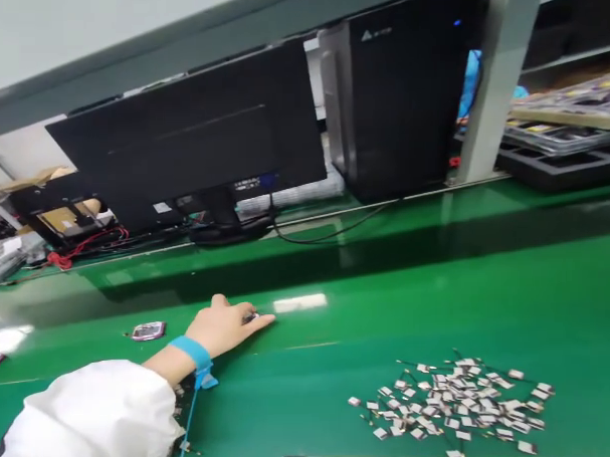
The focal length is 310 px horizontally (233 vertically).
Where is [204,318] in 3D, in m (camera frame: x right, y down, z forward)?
(-0.115, 0.138, 0.334)

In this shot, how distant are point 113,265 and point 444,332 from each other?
71.0cm

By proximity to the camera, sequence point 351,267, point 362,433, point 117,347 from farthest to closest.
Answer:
1. point 351,267
2. point 117,347
3. point 362,433

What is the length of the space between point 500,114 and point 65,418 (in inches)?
29.98

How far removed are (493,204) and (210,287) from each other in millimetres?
667

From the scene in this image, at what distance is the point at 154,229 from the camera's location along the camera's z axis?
0.690 m

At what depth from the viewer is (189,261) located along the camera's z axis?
0.759 m

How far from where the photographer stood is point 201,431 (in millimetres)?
240

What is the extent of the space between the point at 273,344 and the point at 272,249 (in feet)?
1.438

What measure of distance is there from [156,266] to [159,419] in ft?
2.080

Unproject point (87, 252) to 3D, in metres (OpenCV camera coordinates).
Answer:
(-0.532, 0.068, 0.682)

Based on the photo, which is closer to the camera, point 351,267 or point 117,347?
point 117,347

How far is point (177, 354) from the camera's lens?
10.48 inches

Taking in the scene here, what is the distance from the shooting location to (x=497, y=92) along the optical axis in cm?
60.1

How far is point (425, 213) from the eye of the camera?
712mm

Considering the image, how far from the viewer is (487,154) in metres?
0.669

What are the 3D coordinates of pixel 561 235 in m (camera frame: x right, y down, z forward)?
(0.502, 0.035, 0.776)

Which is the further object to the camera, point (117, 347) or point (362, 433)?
point (117, 347)

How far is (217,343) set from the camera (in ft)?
0.973

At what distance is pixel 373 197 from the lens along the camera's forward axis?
684mm

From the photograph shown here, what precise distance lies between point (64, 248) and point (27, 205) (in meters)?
0.152

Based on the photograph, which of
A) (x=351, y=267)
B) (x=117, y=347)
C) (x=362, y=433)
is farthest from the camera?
(x=351, y=267)
